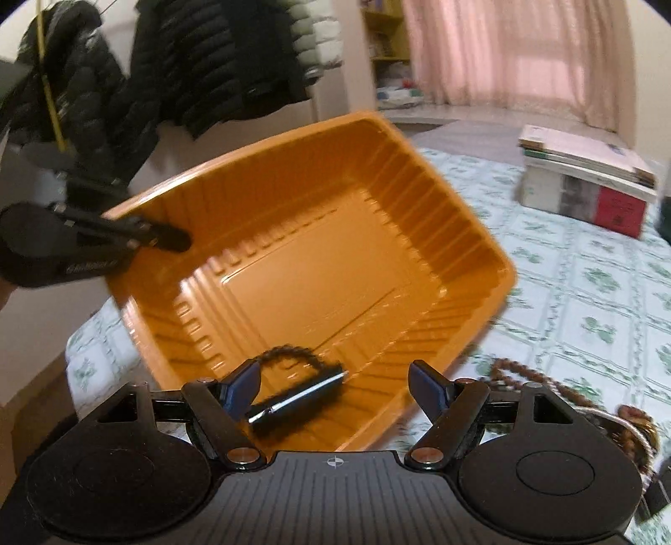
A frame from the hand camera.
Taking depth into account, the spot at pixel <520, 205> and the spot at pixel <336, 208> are 0.330 m apart.
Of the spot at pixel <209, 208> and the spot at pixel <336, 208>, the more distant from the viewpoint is the spot at pixel <336, 208>.
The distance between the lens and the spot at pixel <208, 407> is 0.075 m.
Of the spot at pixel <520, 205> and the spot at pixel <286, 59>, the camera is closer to the spot at pixel <520, 205>.
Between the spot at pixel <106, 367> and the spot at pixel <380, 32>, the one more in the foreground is the spot at pixel <106, 367>.
